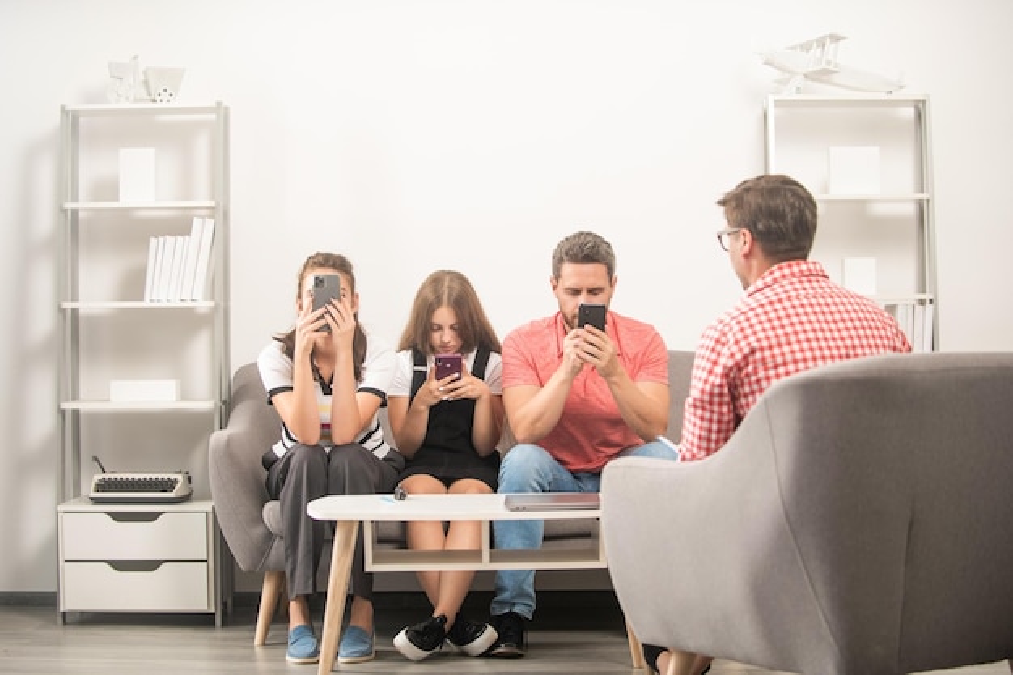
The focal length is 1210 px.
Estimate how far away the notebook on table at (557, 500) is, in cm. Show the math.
Edges: (504, 503), (600, 500)
True span ~ 22.9 cm
Apparent span = sqrt((600 - 504)**2 + (503 - 500)**2) = 96 px
Depth = focal length * true span / apparent span = 1210 * 22.9 / 96 = 288.6 cm
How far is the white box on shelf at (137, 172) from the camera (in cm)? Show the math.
Edges: (137, 147), (137, 203)
True span ~ 19.4 cm
Apparent span = 203 - 147 = 56 px
Depth = focal length * true span / apparent span = 1210 * 19.4 / 56 = 419.2 cm
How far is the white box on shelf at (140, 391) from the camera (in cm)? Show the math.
Edges: (109, 391), (180, 391)
True span ~ 24.0 cm
Apparent span = 180 - 109 = 71 px
Depth = focal length * true span / apparent span = 1210 * 24.0 / 71 = 409.0 cm
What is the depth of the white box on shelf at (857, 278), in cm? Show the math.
Edges: (862, 257), (862, 295)
True span ~ 13.1 cm
Apparent span = 295 - 257 = 38 px
Depth = focal length * true span / apparent span = 1210 * 13.1 / 38 = 417.1 cm
